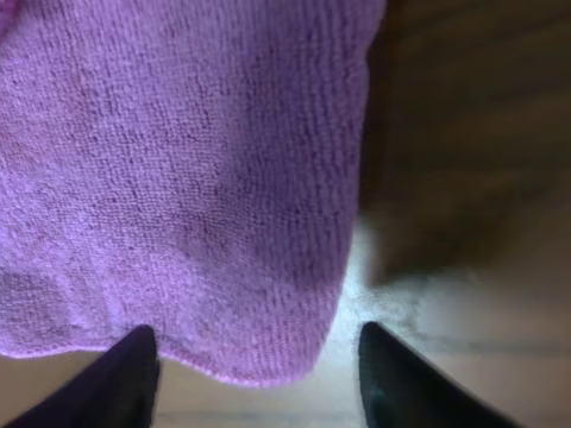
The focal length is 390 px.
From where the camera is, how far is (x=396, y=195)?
0.10 metres

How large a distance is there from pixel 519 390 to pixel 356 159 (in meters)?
0.08

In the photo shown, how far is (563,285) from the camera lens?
9.5 cm

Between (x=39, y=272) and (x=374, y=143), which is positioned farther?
(x=39, y=272)

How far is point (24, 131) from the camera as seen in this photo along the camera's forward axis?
10.4 cm

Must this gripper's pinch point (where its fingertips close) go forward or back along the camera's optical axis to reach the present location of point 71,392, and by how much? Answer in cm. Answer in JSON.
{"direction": "back", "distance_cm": 3.5}

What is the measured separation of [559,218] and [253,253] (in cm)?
7.1

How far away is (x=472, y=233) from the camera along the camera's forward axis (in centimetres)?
9.5

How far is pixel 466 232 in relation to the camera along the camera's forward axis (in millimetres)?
95

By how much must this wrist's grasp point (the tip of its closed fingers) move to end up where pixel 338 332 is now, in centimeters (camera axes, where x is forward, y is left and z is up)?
(1.8, -2.4, 0.0)

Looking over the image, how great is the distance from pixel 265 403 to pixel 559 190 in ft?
0.34

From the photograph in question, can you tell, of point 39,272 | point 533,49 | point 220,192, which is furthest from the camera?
point 39,272

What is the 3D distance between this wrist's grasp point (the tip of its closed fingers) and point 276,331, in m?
0.02

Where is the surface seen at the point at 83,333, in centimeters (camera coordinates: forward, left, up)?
(13.2, 7.2, -4.3)

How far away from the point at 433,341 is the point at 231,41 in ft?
0.30

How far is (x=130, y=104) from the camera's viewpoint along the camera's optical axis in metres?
0.10

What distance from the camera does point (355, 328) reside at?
0.11 metres

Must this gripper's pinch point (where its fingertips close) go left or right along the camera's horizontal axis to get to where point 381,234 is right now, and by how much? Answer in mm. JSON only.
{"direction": "right", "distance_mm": 32}

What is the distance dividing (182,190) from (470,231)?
0.240ft

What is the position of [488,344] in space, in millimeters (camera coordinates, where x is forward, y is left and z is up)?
(105, -52, -34)

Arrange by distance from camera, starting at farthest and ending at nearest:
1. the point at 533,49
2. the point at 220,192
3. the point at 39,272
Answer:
the point at 39,272 → the point at 220,192 → the point at 533,49

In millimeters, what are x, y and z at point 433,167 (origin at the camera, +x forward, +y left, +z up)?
(91, -34, 11)

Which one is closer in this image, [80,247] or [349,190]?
[349,190]

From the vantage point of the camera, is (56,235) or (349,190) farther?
(56,235)

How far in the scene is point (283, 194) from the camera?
0.313ft

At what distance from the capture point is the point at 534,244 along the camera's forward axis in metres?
0.09
